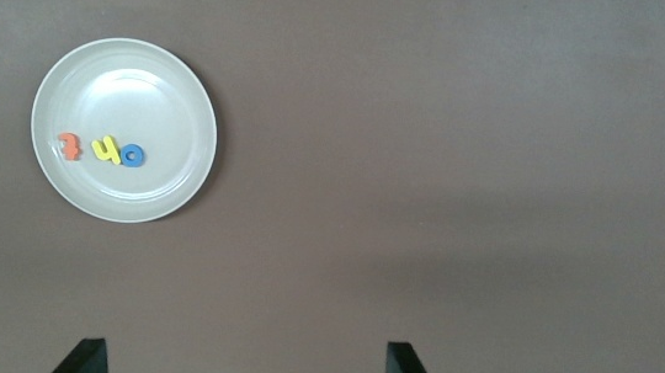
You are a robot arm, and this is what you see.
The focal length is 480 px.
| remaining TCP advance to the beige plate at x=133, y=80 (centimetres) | 37.6 |
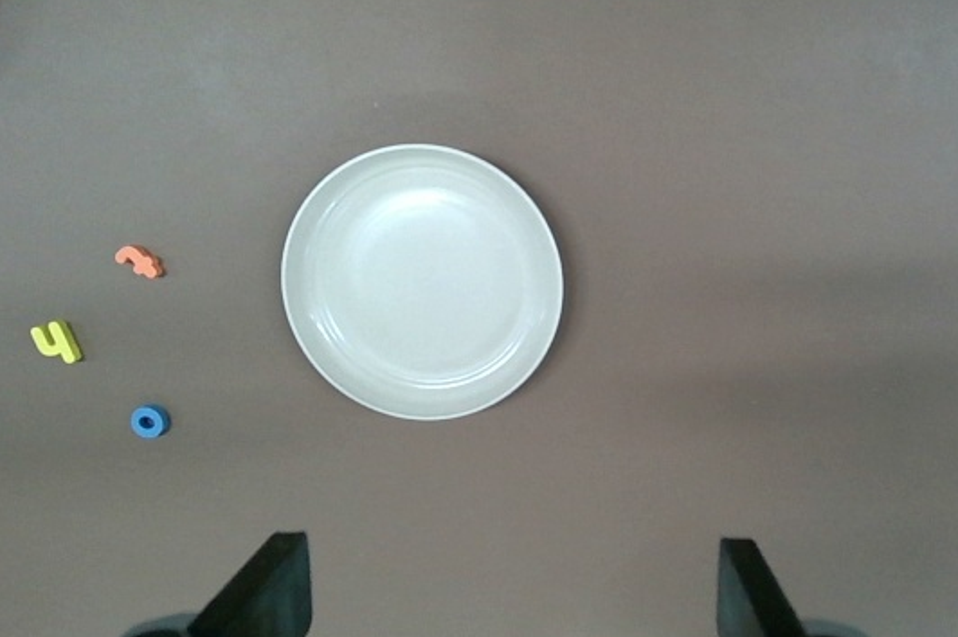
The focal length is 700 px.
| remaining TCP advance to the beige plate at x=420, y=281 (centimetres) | 35.6 |
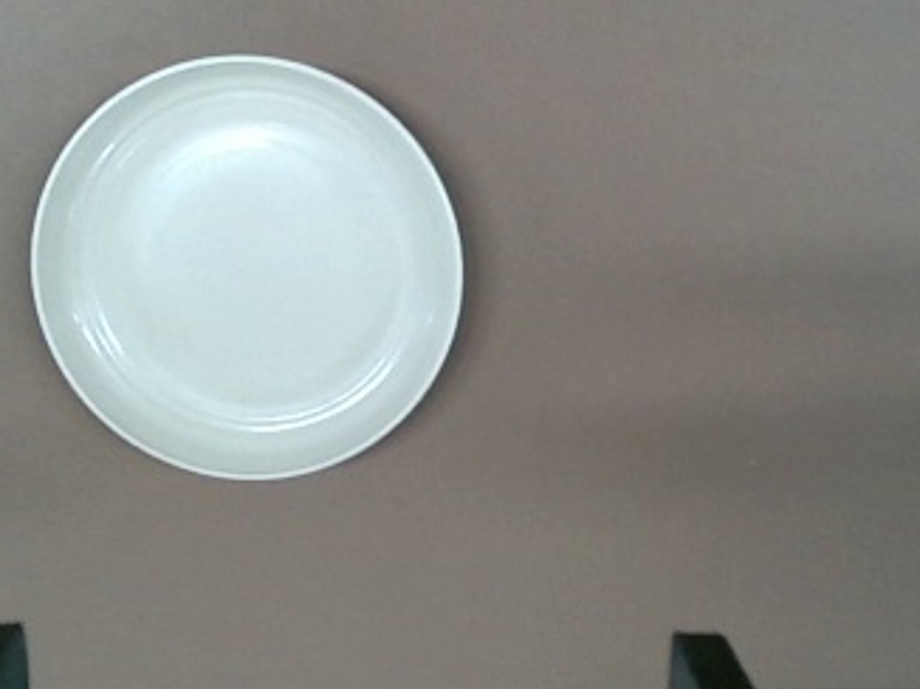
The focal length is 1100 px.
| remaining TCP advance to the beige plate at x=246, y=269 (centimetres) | 36.5 |
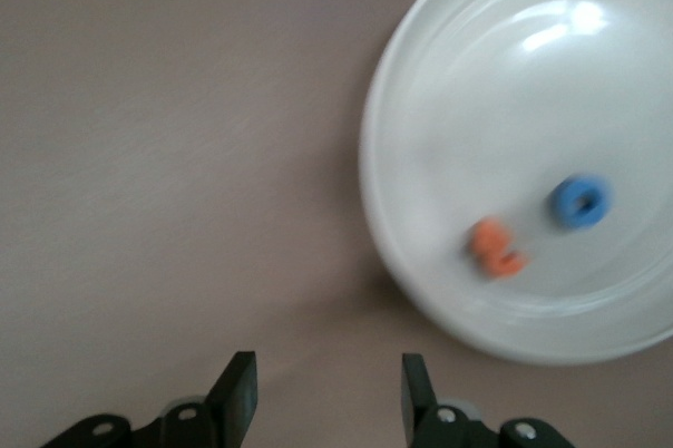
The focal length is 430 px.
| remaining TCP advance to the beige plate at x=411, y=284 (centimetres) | 3.5 |
